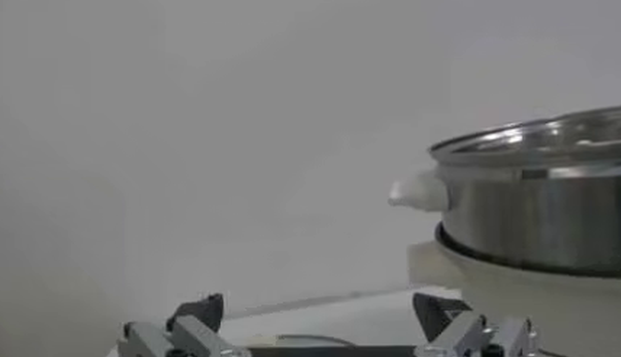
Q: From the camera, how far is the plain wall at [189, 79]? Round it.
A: 0.66 m
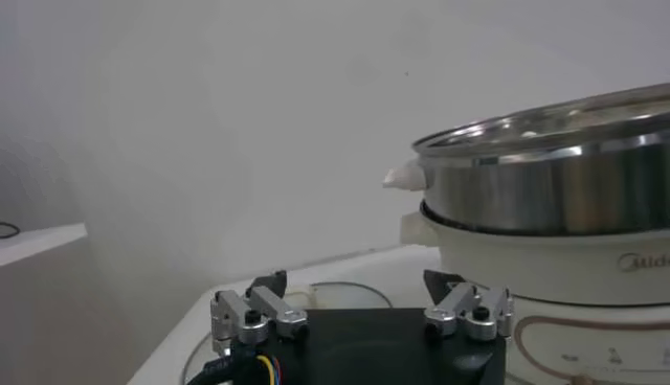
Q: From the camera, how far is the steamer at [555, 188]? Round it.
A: 0.23 m
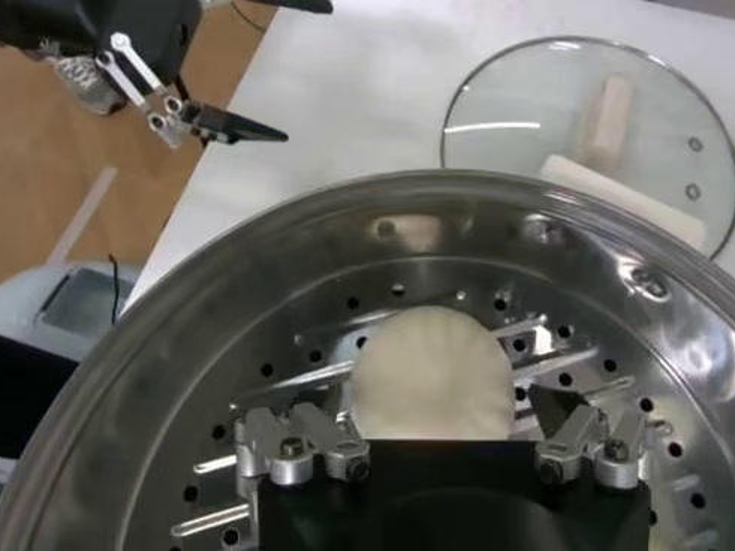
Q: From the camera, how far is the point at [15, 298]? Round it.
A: 1.01 m
